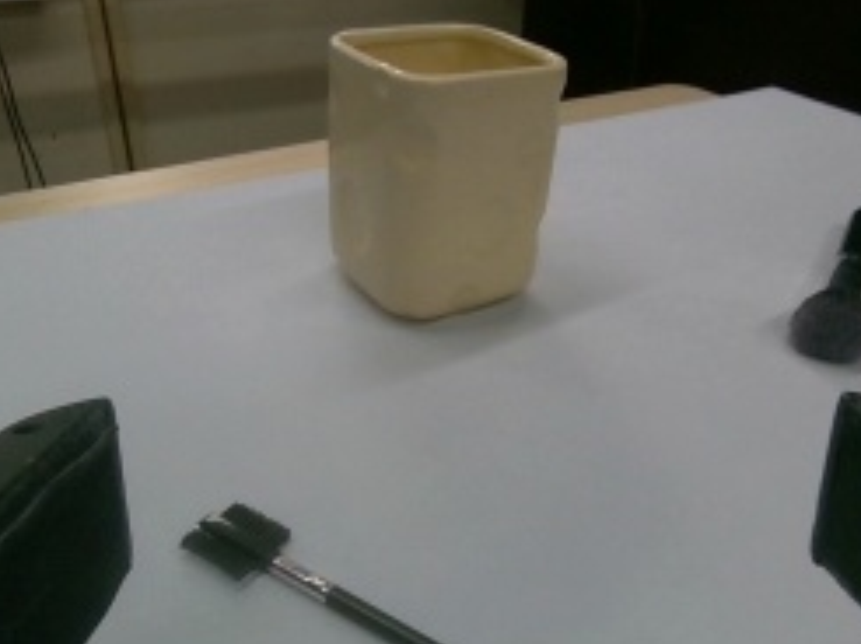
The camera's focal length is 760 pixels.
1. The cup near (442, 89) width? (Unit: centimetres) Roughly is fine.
Probably around 10 cm.
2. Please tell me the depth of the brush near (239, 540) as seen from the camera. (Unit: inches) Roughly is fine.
About 9 in.
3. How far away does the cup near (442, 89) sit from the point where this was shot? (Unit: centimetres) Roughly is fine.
Roughly 28 cm from the viewpoint.
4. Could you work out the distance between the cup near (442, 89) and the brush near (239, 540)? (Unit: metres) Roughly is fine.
0.17 m
